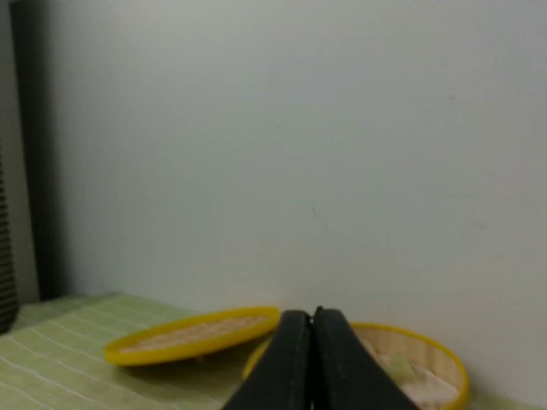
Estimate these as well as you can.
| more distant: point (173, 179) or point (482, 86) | Point (173, 179) |
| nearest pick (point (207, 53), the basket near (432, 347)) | The basket near (432, 347) |
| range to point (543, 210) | 570 millimetres |
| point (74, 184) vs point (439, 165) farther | Point (74, 184) |
